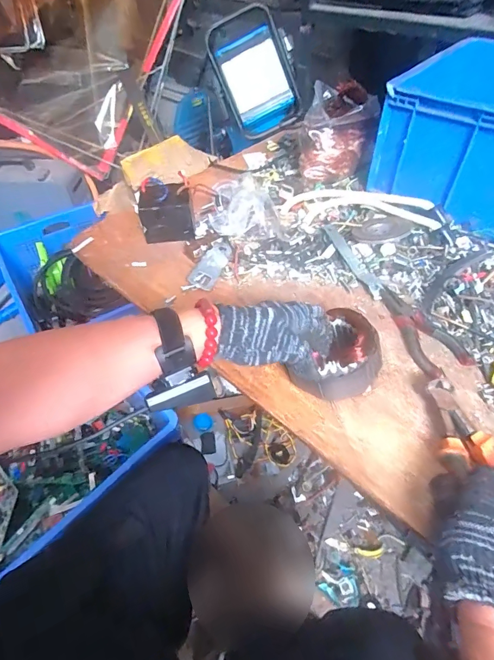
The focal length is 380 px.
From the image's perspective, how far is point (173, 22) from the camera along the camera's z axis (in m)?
1.39

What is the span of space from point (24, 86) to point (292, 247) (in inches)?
55.62

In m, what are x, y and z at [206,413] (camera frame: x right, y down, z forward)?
(-0.129, 0.263, 1.210)

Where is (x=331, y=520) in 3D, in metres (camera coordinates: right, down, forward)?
(0.235, 0.526, 1.061)

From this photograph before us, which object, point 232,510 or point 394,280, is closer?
point 394,280

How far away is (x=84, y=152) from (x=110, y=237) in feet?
3.49

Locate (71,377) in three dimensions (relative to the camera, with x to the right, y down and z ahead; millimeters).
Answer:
(-149, 40, 327)

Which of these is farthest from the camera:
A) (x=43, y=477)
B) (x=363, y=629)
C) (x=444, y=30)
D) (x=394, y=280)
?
(x=444, y=30)

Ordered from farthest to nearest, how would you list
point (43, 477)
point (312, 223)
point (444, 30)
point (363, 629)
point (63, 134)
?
1. point (63, 134)
2. point (444, 30)
3. point (43, 477)
4. point (312, 223)
5. point (363, 629)

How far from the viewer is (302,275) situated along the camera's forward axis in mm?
596

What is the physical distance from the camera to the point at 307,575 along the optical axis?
983 millimetres

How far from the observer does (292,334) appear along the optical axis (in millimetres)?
384

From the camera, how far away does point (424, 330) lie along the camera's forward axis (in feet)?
1.65

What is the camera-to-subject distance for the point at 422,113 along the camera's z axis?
0.58 meters

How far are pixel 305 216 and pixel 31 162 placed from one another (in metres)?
1.35

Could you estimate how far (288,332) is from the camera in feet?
1.25

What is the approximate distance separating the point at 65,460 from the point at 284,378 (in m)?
0.66

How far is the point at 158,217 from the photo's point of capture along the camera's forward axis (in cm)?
62.1

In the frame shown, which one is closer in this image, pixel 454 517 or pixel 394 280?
pixel 454 517

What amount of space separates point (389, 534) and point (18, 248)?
5.039 feet

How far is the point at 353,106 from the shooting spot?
0.64 meters

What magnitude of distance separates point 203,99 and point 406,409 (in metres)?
2.06

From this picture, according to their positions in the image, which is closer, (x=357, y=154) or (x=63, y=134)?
(x=357, y=154)
